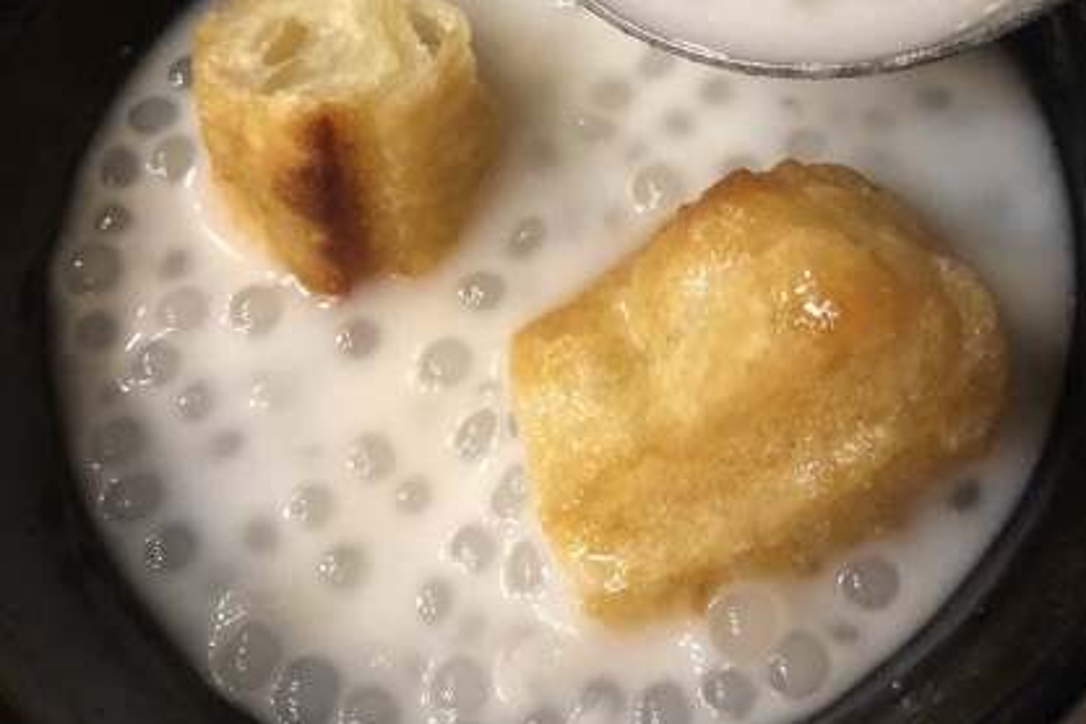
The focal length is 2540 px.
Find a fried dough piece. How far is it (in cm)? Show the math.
Pixel: (751, 389)
Endpoints: (543, 519), (959, 264)
Span in pixels = √((959 - 543)² + (519 - 264)²) = 488 px
Physical span ≈ 4.8 cm
Depth = focal length × physical span / span in pixels = 2540 × 4.8 / 488 = 25.0 cm
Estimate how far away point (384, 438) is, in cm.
26.9
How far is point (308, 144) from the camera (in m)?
0.264
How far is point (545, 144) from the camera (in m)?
0.286
